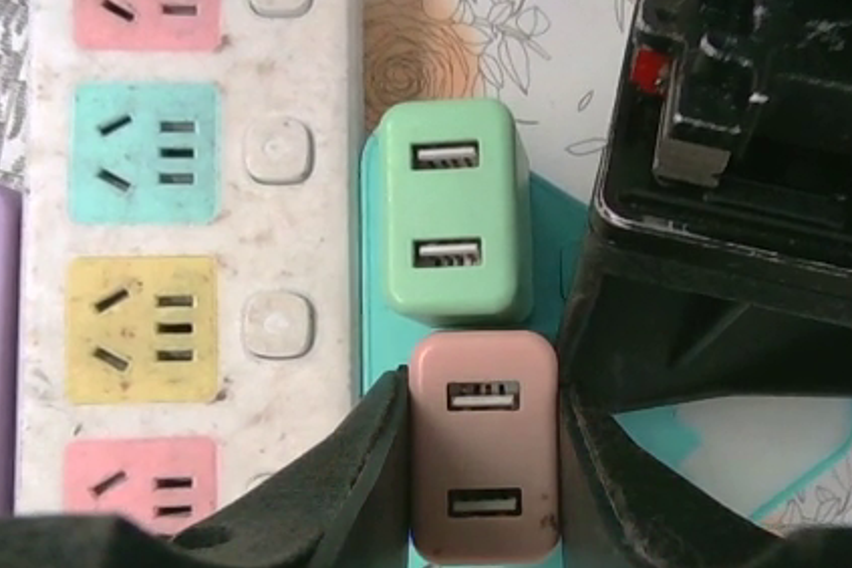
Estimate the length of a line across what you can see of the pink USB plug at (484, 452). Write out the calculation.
Physical size ≈ 3.9 cm
Endpoints: (482, 330), (486, 564)
Size in the image = √((486 - 482)² + (564 - 330)²) = 234 px
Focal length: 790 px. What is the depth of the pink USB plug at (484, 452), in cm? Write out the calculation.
Distance = focal length · physical size / size in the image = 790 · 3.9 / 234 = 13.2 cm
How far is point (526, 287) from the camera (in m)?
0.148
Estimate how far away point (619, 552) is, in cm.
7.0
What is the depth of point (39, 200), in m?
0.183
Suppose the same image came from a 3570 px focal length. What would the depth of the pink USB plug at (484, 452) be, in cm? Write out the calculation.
Distance = focal length · physical size / size in the image = 3570 · 3.9 / 234 = 59.5 cm
